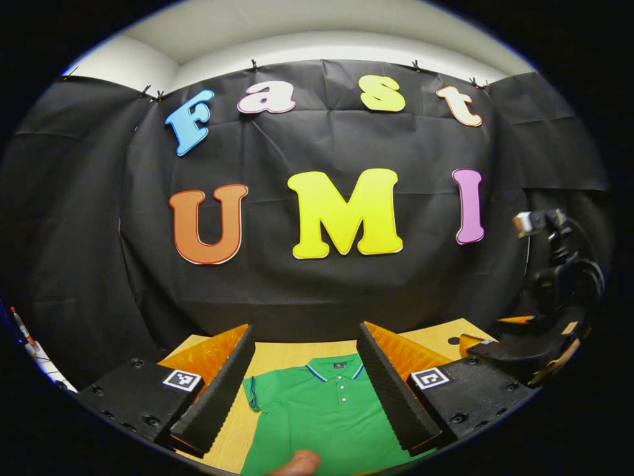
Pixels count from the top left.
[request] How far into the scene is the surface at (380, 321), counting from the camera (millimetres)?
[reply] 639 millimetres
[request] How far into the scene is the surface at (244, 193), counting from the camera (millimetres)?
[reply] 655 millimetres
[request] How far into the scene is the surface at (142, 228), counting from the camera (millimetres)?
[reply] 598 millimetres
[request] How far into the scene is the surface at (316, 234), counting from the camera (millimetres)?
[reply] 644 millimetres
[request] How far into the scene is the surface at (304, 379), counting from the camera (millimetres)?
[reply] 438 millimetres
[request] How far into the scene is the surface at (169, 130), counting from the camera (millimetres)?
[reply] 661 millimetres
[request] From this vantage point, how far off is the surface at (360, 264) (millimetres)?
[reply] 641 millimetres
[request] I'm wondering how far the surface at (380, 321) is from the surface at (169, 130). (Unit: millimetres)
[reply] 1237 millimetres
